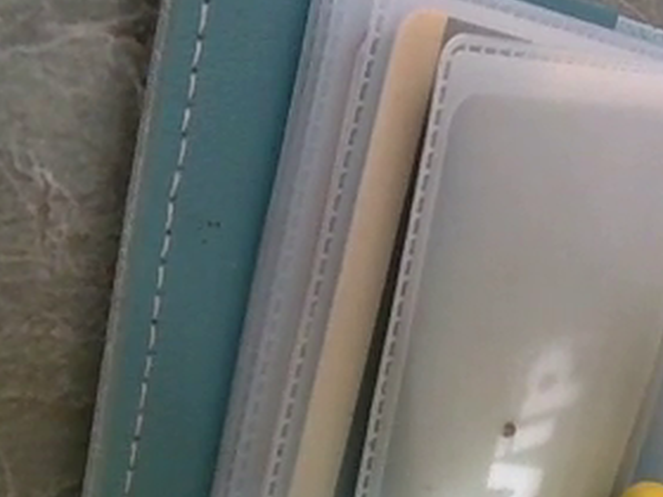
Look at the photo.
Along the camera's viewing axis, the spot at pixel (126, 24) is eighty-four millimetres out.
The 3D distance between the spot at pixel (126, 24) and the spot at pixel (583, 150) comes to fifty-three millimetres.
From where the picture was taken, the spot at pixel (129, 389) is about ninety millimetres away.
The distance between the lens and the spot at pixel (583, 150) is one hundred six millimetres.
